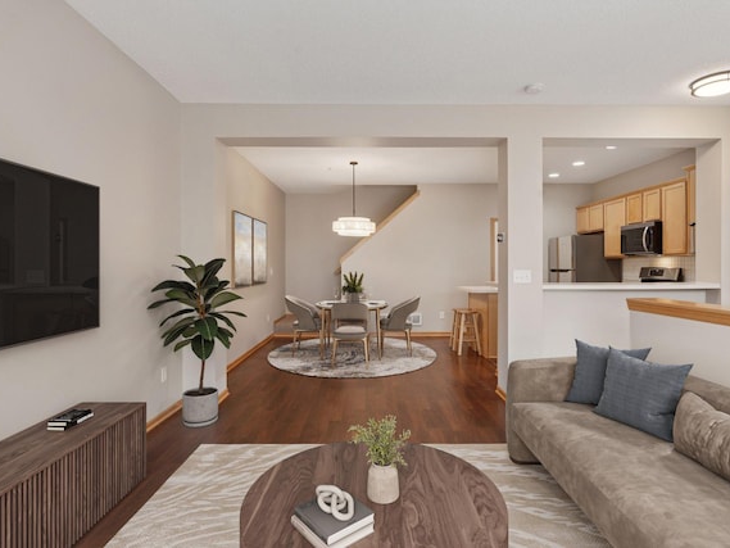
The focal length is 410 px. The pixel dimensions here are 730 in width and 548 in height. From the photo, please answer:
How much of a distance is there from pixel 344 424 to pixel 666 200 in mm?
4795

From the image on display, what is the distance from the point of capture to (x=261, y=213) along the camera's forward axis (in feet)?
20.9

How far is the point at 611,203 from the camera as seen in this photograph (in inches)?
239

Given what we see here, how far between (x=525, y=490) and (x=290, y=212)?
6.85 metres

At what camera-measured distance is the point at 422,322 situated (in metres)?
7.12

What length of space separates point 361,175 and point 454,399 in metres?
3.96

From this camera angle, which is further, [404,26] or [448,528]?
[404,26]

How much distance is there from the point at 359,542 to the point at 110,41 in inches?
127

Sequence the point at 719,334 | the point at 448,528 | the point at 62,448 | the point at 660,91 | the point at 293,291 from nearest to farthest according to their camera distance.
the point at 448,528
the point at 62,448
the point at 719,334
the point at 660,91
the point at 293,291

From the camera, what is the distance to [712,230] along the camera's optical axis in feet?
12.7

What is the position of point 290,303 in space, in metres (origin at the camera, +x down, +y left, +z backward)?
(0.39, 0.99, -5.46)

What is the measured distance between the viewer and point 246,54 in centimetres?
287

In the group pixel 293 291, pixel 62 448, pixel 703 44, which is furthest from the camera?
pixel 293 291

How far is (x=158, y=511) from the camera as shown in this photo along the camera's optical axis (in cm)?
209

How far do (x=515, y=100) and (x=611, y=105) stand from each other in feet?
3.03

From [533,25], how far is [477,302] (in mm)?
4003

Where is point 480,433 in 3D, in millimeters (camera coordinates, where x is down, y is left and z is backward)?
(1200, -873, -3053)

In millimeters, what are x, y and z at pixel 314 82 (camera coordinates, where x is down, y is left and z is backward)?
(-1538, 400, -3279)

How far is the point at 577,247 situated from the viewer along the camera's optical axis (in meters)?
6.34

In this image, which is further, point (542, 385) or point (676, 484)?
point (542, 385)

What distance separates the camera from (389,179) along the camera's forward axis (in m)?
6.76

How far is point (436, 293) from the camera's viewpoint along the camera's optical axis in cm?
718

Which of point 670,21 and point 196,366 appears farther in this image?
point 196,366
